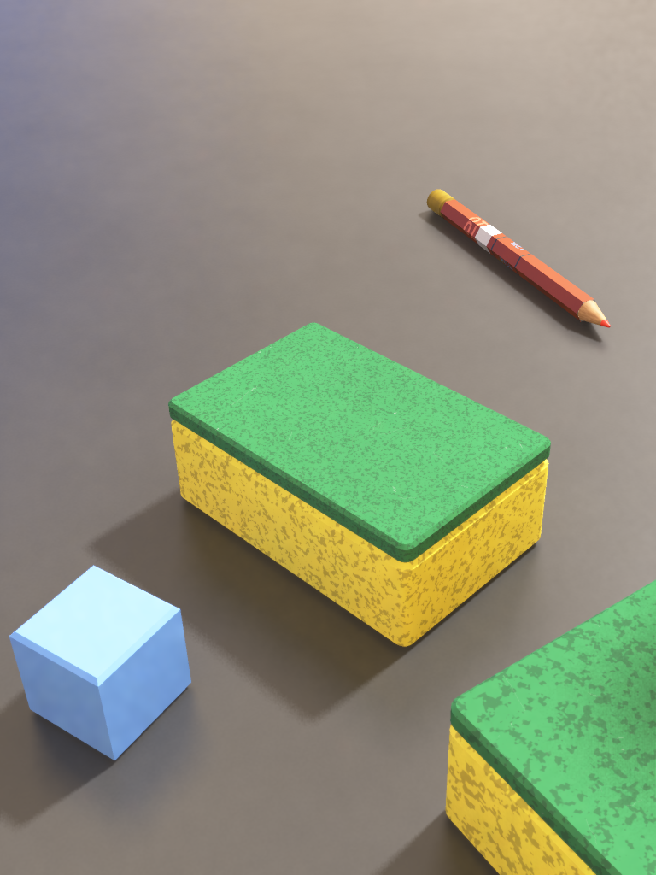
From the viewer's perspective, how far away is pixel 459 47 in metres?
0.668

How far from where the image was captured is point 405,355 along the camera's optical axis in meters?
0.406

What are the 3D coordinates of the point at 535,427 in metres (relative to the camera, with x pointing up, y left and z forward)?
(0.003, -0.067, 0.370)

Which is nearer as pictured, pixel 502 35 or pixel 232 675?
pixel 232 675

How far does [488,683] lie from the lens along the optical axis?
0.777 ft

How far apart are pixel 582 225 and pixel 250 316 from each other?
0.153 metres

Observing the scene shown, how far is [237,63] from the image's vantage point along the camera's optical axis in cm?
65.7

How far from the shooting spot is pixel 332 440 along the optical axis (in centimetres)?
30.7

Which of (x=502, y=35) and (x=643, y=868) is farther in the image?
(x=502, y=35)

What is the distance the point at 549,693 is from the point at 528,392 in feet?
0.549

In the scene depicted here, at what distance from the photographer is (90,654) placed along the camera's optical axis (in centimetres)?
25.9

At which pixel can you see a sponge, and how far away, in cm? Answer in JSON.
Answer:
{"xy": [361, 477], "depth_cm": 29.4}

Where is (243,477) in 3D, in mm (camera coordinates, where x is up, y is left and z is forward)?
(-11, 23, 311)

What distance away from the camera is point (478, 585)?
308 mm

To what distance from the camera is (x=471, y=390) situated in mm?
387

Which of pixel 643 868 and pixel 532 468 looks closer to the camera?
pixel 643 868

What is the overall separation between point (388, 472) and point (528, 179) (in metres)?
0.269

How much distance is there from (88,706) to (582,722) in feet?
0.363
